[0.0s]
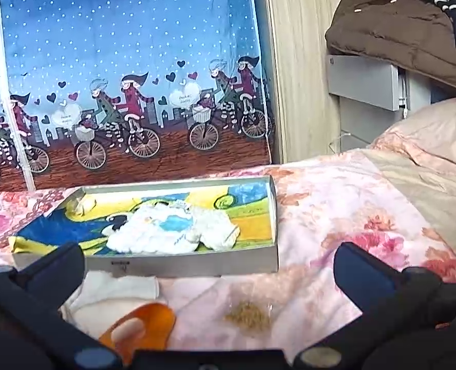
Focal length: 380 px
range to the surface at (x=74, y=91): 1176mm.
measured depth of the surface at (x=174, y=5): 1163mm.
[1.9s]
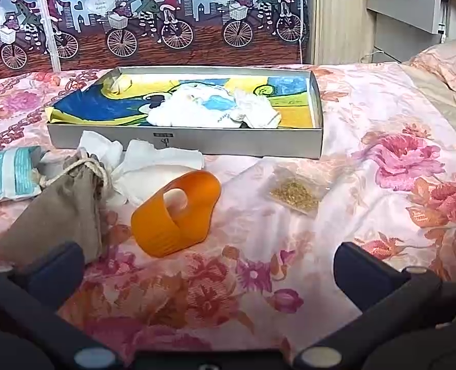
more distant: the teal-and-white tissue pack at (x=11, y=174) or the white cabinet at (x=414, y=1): The white cabinet.
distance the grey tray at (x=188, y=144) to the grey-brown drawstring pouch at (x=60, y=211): 192mm.
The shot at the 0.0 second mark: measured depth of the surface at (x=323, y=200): 552mm.
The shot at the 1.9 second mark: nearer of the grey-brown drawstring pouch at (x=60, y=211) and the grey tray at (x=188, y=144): The grey-brown drawstring pouch.
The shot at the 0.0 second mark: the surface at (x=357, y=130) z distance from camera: 1234mm.
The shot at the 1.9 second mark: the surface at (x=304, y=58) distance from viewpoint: 1314mm.
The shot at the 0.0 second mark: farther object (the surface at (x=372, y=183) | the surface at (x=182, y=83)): The surface at (x=182, y=83).
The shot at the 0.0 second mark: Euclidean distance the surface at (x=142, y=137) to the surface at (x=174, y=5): 460mm.
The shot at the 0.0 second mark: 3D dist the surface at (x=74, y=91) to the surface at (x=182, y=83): 366mm.
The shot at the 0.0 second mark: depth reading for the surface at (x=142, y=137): 1268mm.
